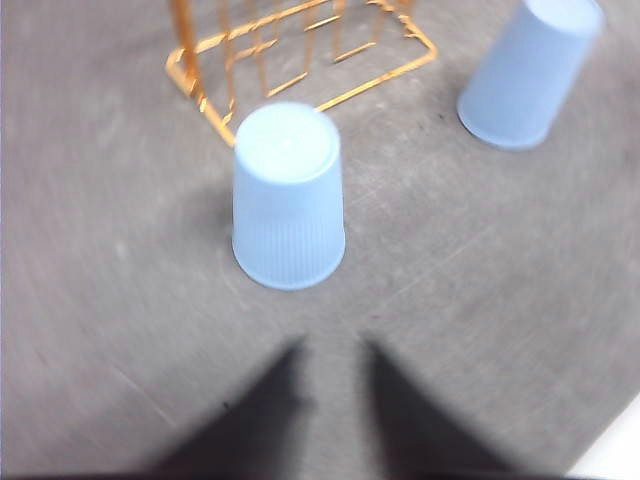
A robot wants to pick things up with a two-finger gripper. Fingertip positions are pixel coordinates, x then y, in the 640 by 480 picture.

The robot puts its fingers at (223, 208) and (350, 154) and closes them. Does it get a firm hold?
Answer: Yes

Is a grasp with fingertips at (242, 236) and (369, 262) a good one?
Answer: No

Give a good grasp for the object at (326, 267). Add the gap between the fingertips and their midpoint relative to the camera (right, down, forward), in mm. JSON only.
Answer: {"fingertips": [[217, 188], [357, 183]], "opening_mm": 82, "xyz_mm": [-26, -32, 268]}

